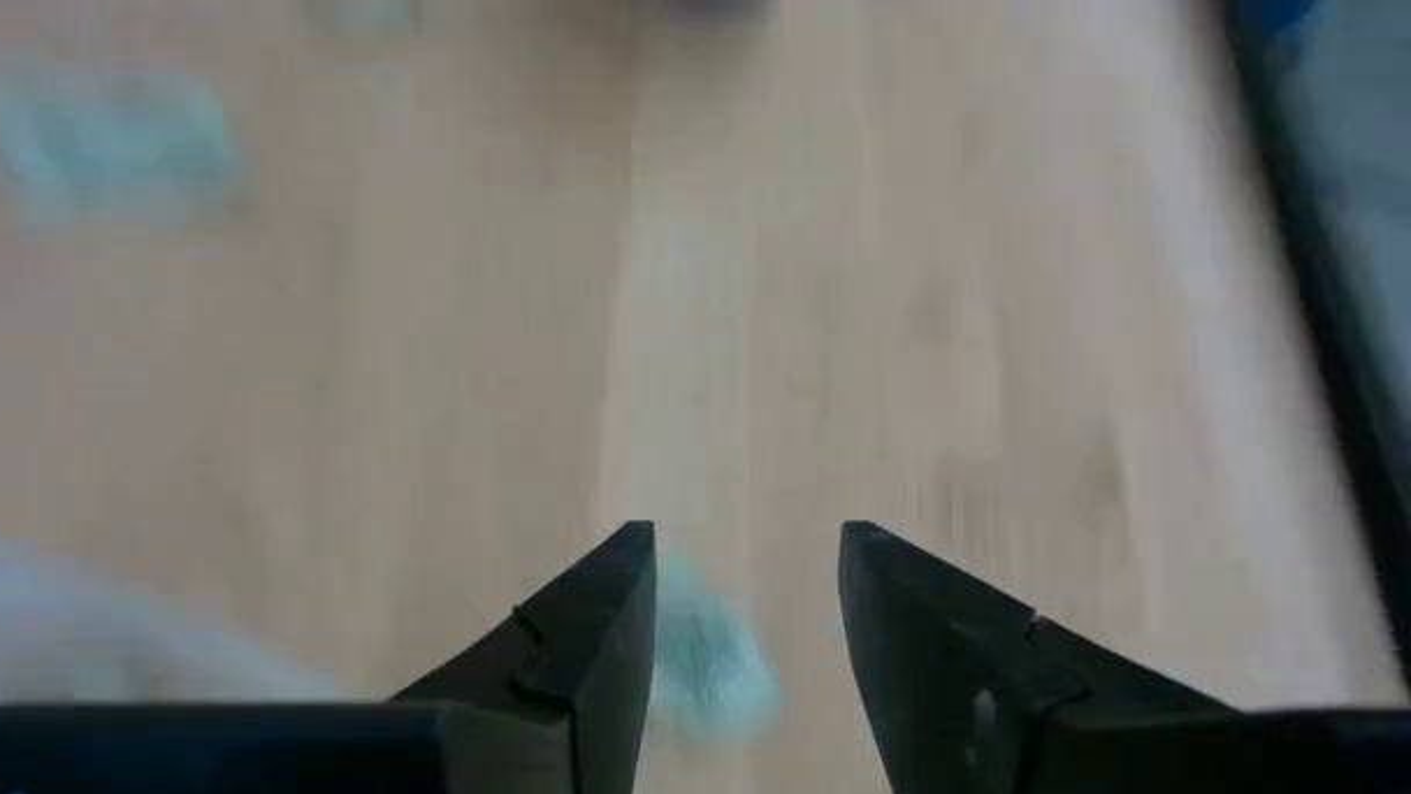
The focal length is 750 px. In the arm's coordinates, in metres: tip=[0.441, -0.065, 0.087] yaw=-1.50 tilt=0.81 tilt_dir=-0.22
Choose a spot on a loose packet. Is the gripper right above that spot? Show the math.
Loose packet: at (711, 665)
Where the gripper would land: (618, 635)
Error right in the picture ≈ 0.024 m
Error up in the picture ≈ -0.007 m
Picture right, in the arm's axes = (cos(yaw), sin(yaw)) = (cos(-1.50), sin(-1.50)) = (0.071, -0.997)
Picture up, in the arm's axes = (-sin(yaw), cos(yaw)) = (0.997, 0.071)
Move = error right · picture right + error up · picture up = 0.024 · (0.071, -0.997) + (-0.007) · (0.997, 0.071) = (-0.005, -0.024) m
Goal = tip + move = (0.441, -0.065) + (-0.005, -0.024) = (0.436, -0.089) m
Length of the move = √((-0.005)² + (-0.024)²) = 0.025 m
Lined up (within 0.02 m)? 0.025 ≥ 0.02, so no
